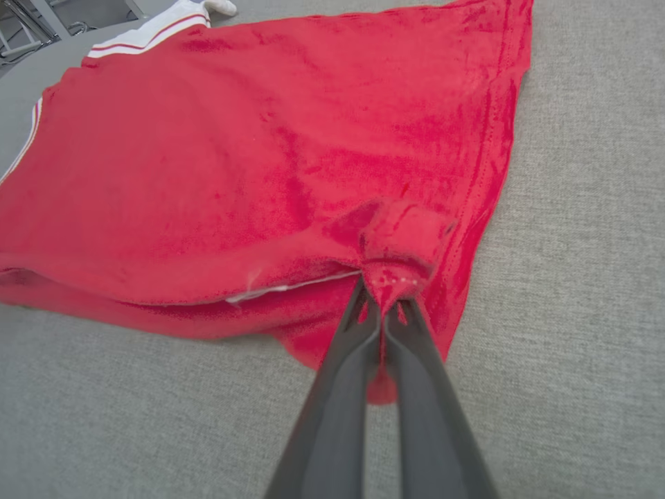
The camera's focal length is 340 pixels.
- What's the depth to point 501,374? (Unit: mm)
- about 132 millimetres
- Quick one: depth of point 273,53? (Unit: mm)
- about 271 millimetres
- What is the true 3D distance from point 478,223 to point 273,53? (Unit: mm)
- about 217 millimetres
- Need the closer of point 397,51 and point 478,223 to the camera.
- point 478,223
